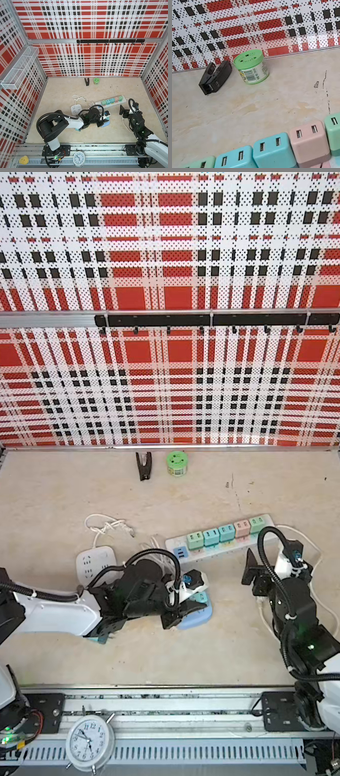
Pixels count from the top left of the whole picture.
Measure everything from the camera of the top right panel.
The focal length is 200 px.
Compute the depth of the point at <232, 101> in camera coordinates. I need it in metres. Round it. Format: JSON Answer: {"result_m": 0.49}
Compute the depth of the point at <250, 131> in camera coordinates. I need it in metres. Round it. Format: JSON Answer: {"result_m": 0.38}
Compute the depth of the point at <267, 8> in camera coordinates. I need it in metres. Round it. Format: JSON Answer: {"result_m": 0.59}
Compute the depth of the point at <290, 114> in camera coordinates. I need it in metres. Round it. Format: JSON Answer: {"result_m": 0.38}
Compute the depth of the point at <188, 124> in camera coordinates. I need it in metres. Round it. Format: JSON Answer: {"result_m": 0.48}
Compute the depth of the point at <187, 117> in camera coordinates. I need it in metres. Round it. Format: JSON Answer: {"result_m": 0.50}
